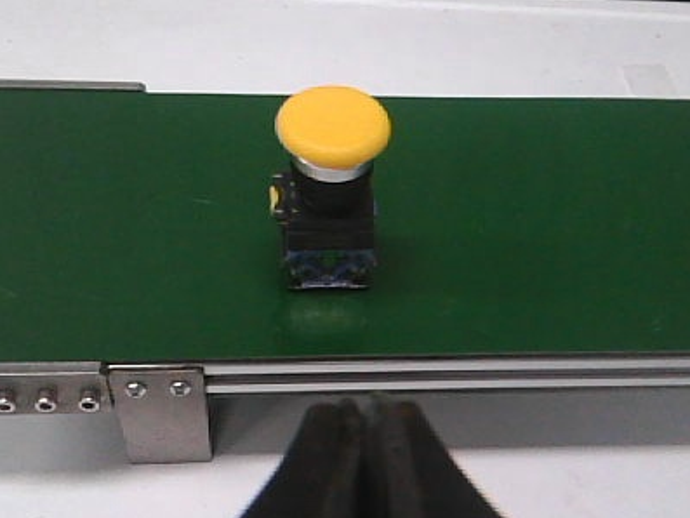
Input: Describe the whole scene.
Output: A push-button switch with a rounded yellow cap and a dark body stands on a green conveyor belt. The belt has a metal frame with a bracket and screws along its near side, and the surface around it is white. Blurry dark gripper fingers are visible at the bottom edge.
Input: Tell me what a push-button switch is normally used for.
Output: It is normally pressed by hand to control a machine or electrical circuit, such as starting or stopping it.
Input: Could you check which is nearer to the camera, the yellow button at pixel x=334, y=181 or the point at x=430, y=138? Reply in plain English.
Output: The yellow button at pixel x=334, y=181 is the nearer one.
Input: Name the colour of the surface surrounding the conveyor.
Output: The surface around the conveyor is white.
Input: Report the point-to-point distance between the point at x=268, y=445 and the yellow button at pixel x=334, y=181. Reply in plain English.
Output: The distance is about 5.3 inches.
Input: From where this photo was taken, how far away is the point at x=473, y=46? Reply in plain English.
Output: About 22.0 inches from the camera.
